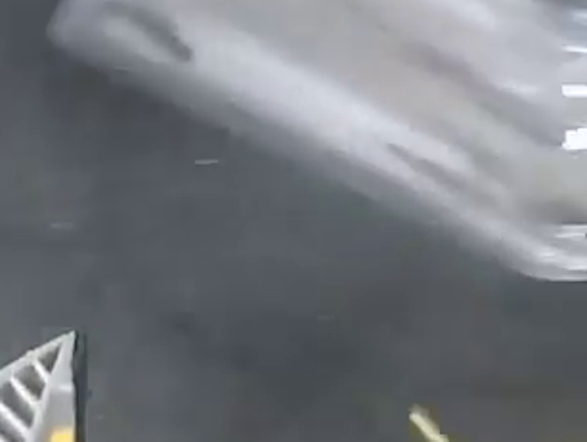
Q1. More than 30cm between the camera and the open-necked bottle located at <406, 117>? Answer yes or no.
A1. no

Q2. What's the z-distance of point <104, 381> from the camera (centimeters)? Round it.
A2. ~18cm

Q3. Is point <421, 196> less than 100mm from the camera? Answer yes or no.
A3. no

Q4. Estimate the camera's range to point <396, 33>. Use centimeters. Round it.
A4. ~15cm

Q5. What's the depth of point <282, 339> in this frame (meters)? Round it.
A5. ~0.17m

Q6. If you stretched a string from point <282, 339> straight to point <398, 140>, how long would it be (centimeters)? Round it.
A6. ~5cm

